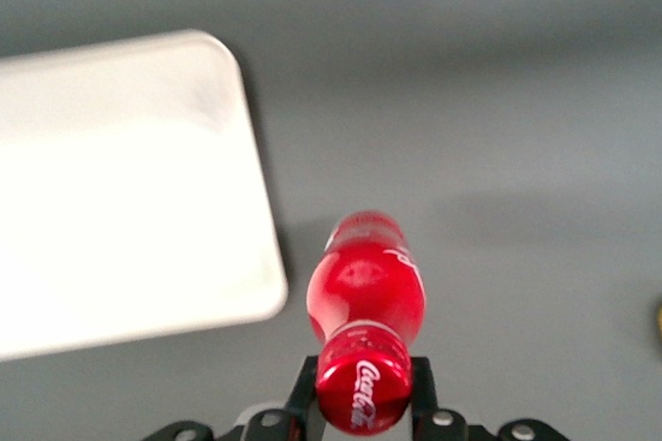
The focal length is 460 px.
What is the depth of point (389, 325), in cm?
16.1
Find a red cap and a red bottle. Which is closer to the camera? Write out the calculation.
Red cap: pixel (364, 362), depth ≈ 12.2 cm
Red bottle: pixel (364, 292), depth ≈ 16.6 cm
Depths: 12.2 < 16.6
Closer: red cap
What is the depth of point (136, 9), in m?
0.389
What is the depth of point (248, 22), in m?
0.396
